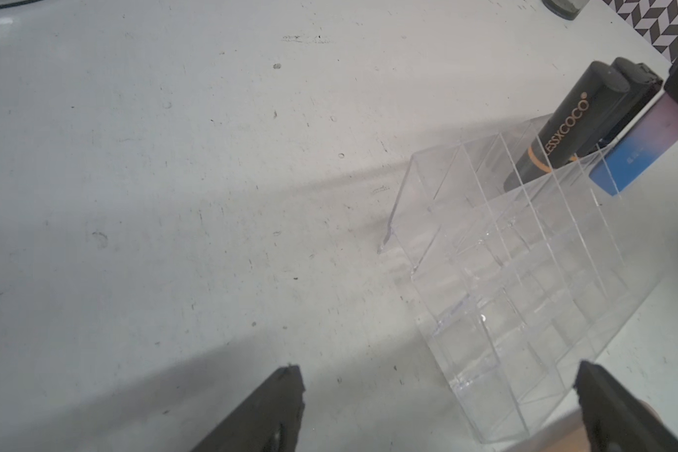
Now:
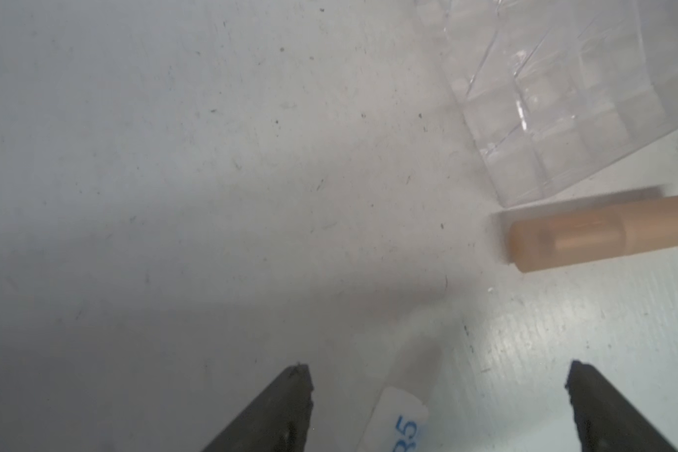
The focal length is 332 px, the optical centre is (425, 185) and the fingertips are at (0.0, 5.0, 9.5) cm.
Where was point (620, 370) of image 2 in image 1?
out of view
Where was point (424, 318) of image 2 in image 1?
out of view
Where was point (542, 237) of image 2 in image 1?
out of view
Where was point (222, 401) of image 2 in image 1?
out of view
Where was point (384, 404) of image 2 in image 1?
out of view
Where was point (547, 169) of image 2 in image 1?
[512, 390]
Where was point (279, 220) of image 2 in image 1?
out of view
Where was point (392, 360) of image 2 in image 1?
out of view
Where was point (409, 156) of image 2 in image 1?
[389, 418]
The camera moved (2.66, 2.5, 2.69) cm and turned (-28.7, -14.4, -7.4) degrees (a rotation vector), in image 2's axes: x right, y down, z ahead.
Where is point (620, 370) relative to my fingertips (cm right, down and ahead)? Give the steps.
Match in image 1: out of view, so can't triangulate
Depth ~ 14.7 cm
Right of the camera ~ 8.6 cm
Down from the camera ~ 7.6 cm
From the fingertips = (right, down, depth) - fingertips = (8.6, 7.6, 14.7) - (0.0, 5.0, 9.5) = (8.6, 2.6, 5.2) cm
Between the fingers? no
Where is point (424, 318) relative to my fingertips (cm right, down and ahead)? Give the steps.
Match in image 1: out of view, so can't triangulate
Depth ~ 13.8 cm
Right of the camera ~ -0.1 cm
Down from the camera ~ 5.2 cm
From the fingertips = (right, down, depth) - fingertips = (-0.1, 5.2, 13.8) - (0.0, 5.0, 9.5) = (-0.1, 0.2, 4.3) cm
Between the fingers? no
